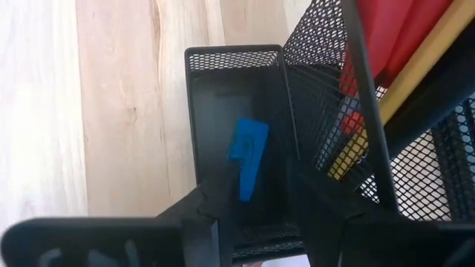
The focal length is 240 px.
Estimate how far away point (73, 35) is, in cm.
14.8
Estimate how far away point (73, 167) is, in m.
0.138
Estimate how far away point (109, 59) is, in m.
0.150
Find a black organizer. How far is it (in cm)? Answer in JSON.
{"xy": [231, 60], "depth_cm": 14.0}
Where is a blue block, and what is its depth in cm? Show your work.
Pixel: (249, 155)
Endpoints: (229, 155), (260, 163)
Size in pixels = √((260 − 229)² + (163 − 155)²) = 32 px
Real size ≈ 2.0 cm
Depth = focal length × real size / size in pixels = 240 × 2.0 / 32 = 15.0 cm
